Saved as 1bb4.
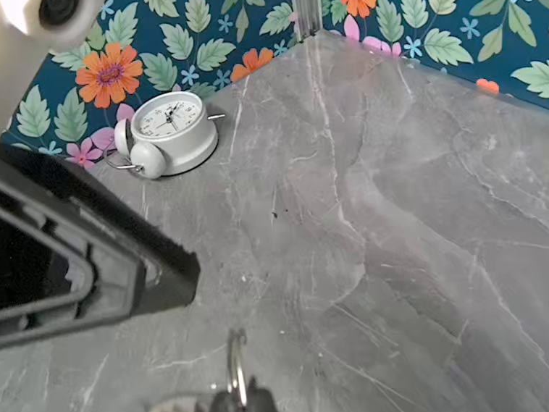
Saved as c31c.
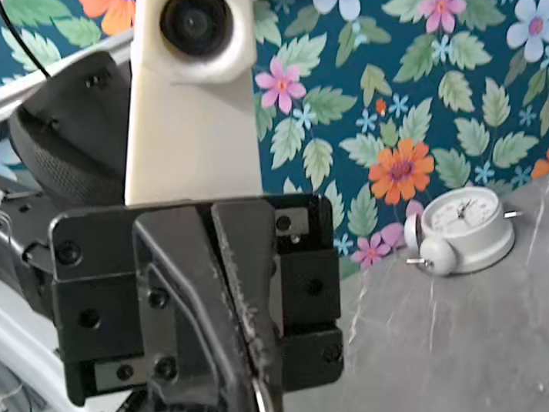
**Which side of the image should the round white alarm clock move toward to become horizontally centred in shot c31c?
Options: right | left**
left

